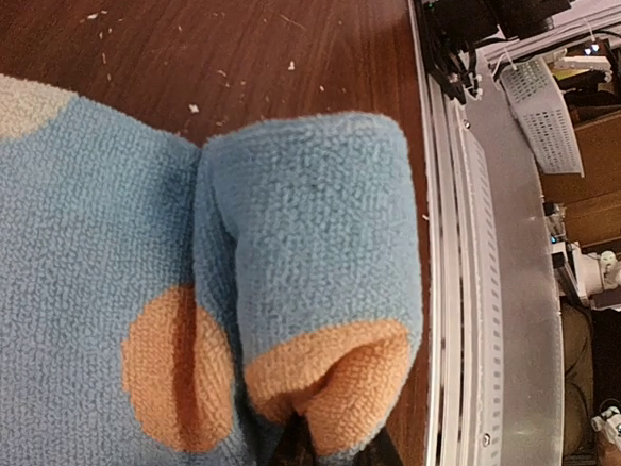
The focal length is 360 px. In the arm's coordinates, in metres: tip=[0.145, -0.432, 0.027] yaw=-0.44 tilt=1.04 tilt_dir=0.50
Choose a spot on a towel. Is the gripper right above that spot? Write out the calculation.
Towel: pixel (184, 295)
Where the gripper would land: (282, 417)
Gap right in the image ≈ -0.043 m
Gap up in the image ≈ 0.034 m
Image right, in the arm's axes = (cos(yaw), sin(yaw)) = (cos(-0.44), sin(-0.44)) = (0.905, -0.426)
Image up, in the arm's axes = (-sin(yaw), cos(yaw)) = (0.426, 0.905)
Move = gap right · image right + gap up · image up = -0.043 · (0.905, -0.426) + 0.034 · (0.426, 0.905) = (-0.024, 0.049) m
New position = tip + move = (0.145, -0.432) + (-0.024, 0.049) = (0.121, -0.383) m
Distance to move = √((-0.024)² + 0.049²) = 0.055 m
Lined up (within 0.02 m)? 0.055 ≥ 0.02, so no
